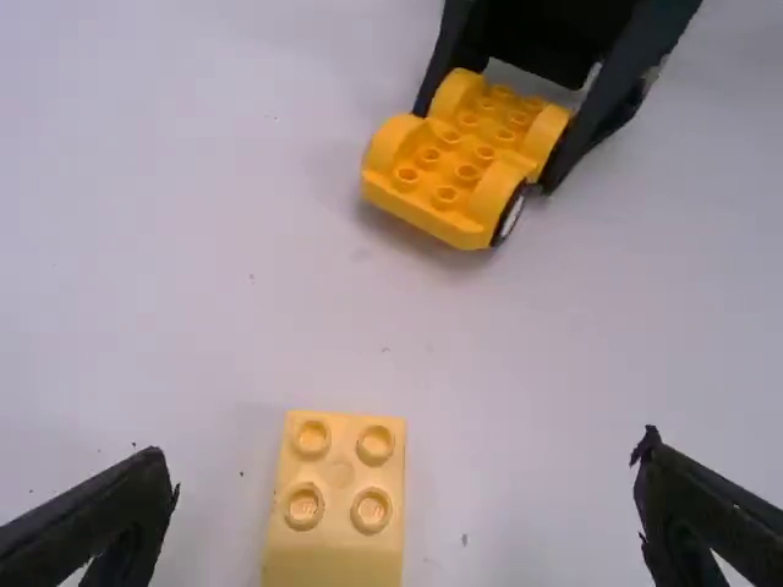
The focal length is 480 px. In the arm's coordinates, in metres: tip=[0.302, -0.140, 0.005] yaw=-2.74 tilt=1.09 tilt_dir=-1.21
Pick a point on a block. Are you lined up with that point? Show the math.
Block: pixel (333, 566)
Going straight down, the gripper lands at: (396, 502)
Offset right in the image ≈ -0.015 m
Offset up in the image ≈ -0.014 m
Image right, in the arm's axes = (cos(yaw), sin(yaw)) = (cos(-2.74), sin(-2.74)) = (-0.920, -0.391)
Image up, in the arm's axes = (-sin(yaw), cos(yaw)) = (0.391, -0.920)
Move = offset right * image right + offset up * image up = -0.015 * (-0.920, -0.391) + (-0.014) * (0.391, -0.920) = (0.008, 0.019) m
Target = tip + move = (0.302, -0.140) + (0.008, 0.019) = (0.310, -0.121) m
Length of the move = sqrt(0.008^2 + 0.019^2) = 0.021 m
Lined up (within 0.02 m)? 0.021 >= 0.02, so no
